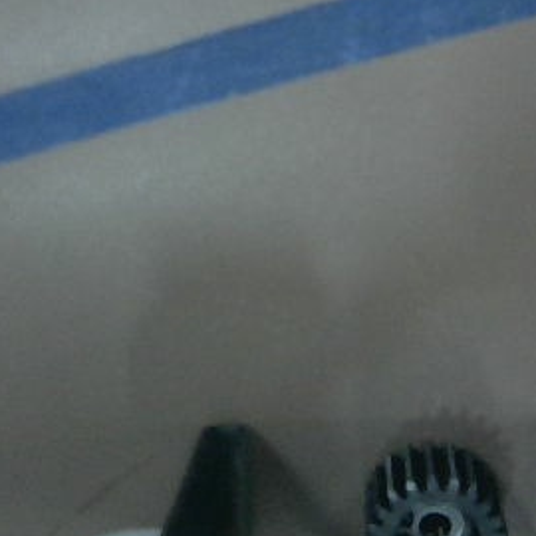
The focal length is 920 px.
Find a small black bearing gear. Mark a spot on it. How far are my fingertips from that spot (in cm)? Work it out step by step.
Where the fingertips would meet: at (404, 474), depth ≈ 16.0 cm
Small black bearing gear: at (435, 519), depth ≈ 14.7 cm
Forward = object depth − fingertip depth = 14.7 − 16.0 = -1.3 cm
Right of the fingertips ≈ 0.4 cm
Down from the fingertips ≈ 0.2 cm
Distance = √(forward² + right² + down²) = √((-1.3)² + 0.4² + 0.2²) = 1.4 cm
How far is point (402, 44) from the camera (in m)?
0.137
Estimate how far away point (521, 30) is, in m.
0.136
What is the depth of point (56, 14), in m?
0.137
